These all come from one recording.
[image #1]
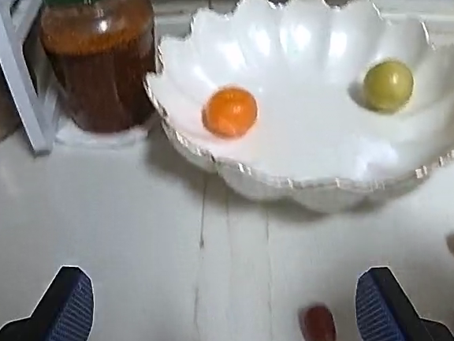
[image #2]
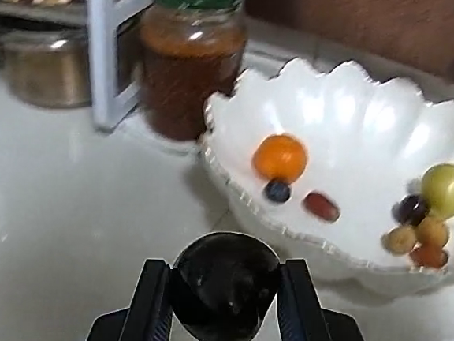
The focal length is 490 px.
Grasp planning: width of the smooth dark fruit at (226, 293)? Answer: 1.0 inches.
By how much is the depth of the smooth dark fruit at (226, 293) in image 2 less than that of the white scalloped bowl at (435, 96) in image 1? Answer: 12.2 inches.
